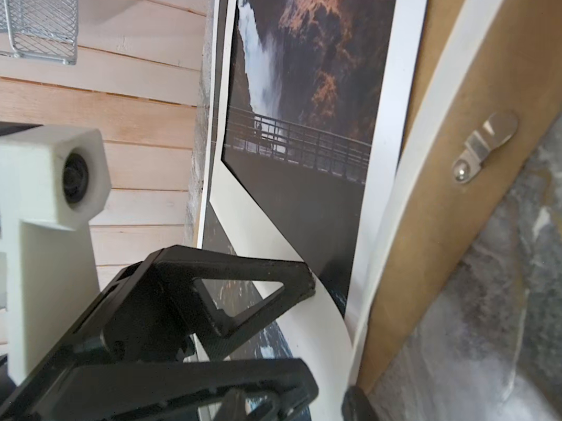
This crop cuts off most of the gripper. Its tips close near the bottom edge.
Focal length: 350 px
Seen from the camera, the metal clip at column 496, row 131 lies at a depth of 9.6 cm.
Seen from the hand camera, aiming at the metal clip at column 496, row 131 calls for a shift up.
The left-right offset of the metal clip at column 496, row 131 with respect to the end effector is 5.7 cm right.
